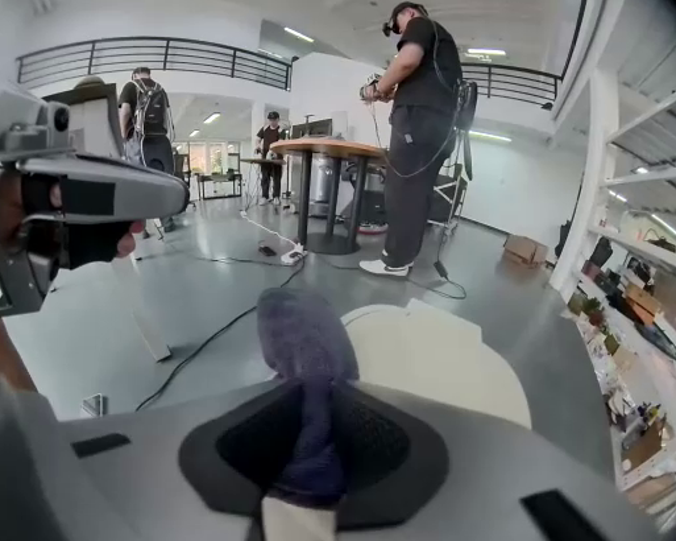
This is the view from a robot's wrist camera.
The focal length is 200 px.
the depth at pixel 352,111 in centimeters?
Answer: Approx. 333 centimetres
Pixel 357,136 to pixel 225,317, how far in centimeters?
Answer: Approx. 400 centimetres
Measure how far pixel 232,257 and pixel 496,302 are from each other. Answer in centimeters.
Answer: Approx. 181 centimetres
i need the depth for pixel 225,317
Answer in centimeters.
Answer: Approx. 73 centimetres
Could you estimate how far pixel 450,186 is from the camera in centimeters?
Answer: Approx. 212 centimetres
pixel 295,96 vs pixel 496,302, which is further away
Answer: Pixel 295,96
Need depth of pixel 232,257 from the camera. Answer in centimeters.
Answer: Approx. 124 centimetres
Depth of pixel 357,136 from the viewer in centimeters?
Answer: Approx. 348 centimetres
